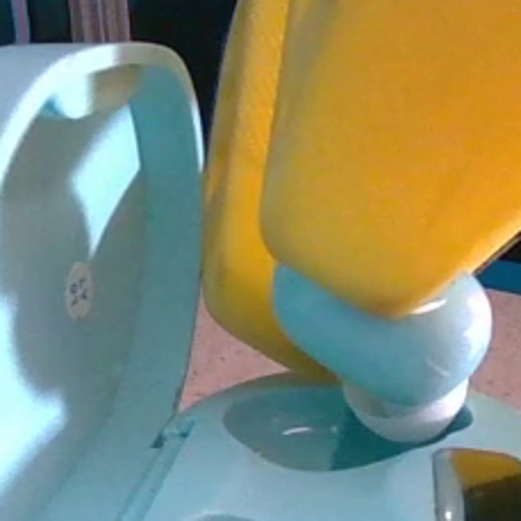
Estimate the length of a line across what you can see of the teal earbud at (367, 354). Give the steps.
True span ≈ 1.6 cm
Edges: (301, 350), (481, 361)
Span in the image = √((481 - 301)² + (361 - 350)²) = 180 px
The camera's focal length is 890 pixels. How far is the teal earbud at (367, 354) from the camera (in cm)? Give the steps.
Depth = focal length · true span / span in the image = 890 · 1.6 / 180 = 7.9 cm
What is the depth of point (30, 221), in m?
0.071
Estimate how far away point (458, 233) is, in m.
0.072
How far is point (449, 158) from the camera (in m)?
0.070
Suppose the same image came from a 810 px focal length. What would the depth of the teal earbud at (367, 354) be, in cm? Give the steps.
Depth = focal length · true span / span in the image = 810 · 1.6 / 180 = 7.2 cm
